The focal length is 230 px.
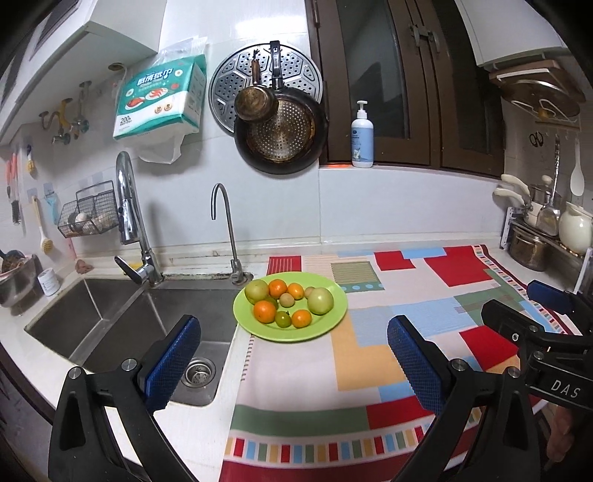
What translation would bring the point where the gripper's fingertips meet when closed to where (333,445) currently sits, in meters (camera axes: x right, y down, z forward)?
(0.046, 0.190, 0.060)

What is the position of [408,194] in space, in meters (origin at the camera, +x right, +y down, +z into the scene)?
(0.329, -0.166, 0.581)

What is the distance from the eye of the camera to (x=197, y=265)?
25.82 inches

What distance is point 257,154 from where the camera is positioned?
1.680ft

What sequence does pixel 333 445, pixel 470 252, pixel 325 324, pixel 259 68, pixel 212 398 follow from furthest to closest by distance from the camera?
pixel 470 252 > pixel 259 68 > pixel 325 324 > pixel 212 398 > pixel 333 445

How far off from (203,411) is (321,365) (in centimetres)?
18.7

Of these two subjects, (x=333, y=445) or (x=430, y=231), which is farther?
(x=430, y=231)

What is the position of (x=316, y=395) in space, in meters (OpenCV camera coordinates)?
(0.031, 0.193, 0.263)

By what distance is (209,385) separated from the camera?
28.9cm

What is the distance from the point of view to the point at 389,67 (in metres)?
0.49

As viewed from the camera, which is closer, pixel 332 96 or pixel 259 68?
pixel 259 68

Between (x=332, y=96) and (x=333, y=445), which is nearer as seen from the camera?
(x=333, y=445)

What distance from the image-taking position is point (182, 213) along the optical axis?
2.016 feet

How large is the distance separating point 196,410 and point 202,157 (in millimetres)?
580

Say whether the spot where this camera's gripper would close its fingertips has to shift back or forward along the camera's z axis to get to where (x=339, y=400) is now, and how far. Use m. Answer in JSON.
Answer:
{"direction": "forward", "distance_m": 0.121}

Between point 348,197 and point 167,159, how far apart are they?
503 millimetres

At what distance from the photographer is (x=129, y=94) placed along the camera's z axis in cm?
37.1

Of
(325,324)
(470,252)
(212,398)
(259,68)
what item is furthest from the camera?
(470,252)

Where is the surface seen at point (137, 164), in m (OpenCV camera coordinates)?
(-0.486, -0.273, 0.546)

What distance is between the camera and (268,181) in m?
0.58

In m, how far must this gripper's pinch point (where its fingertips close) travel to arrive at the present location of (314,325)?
0.27

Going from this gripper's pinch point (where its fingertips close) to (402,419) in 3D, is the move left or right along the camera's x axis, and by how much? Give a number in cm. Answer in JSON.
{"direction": "right", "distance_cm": 13.8}

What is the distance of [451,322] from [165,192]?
79.6 cm

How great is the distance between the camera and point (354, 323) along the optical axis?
39.4 cm

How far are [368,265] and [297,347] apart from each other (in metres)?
0.33

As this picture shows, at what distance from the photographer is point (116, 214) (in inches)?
23.60

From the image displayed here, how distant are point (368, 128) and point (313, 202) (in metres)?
0.26
